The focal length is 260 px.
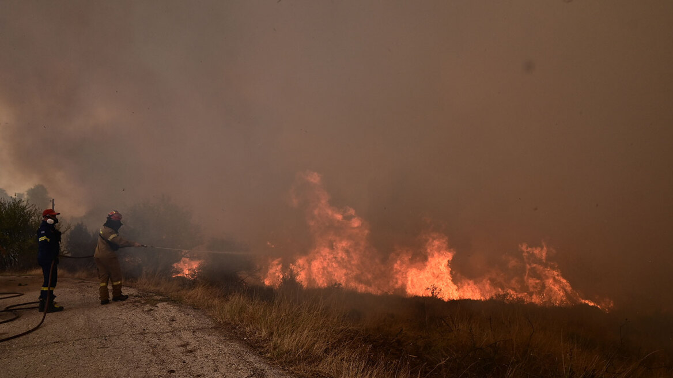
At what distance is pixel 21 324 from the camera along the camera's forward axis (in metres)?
5.96

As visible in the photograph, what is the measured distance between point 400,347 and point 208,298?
19.7ft

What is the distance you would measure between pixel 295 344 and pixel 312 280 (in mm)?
11409

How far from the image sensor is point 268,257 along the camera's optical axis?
691 inches

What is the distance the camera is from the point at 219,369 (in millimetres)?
4074

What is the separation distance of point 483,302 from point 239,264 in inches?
565

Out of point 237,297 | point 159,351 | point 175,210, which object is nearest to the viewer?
point 159,351

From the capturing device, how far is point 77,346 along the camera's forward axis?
4.71 m

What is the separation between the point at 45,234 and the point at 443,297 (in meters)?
19.0

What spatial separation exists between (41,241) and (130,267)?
9.02 m

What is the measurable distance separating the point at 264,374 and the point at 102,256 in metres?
7.16

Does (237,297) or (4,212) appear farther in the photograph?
(4,212)

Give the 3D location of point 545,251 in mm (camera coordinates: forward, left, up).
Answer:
(20578, -16399, -4895)

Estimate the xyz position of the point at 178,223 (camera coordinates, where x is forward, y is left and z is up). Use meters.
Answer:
(17.17, 10.33, -2.24)

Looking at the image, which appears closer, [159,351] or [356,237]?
[159,351]

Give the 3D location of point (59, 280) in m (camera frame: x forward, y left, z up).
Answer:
(11.30, 11.91, -3.93)

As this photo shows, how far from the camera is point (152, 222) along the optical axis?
667 inches

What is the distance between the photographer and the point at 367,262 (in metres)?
19.1

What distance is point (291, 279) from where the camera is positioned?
14469 millimetres

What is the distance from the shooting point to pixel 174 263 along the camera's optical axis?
1516 centimetres

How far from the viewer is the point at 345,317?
27.1ft

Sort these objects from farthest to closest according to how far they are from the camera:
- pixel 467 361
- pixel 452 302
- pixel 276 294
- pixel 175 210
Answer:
pixel 175 210, pixel 452 302, pixel 276 294, pixel 467 361

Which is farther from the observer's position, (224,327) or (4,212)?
(4,212)
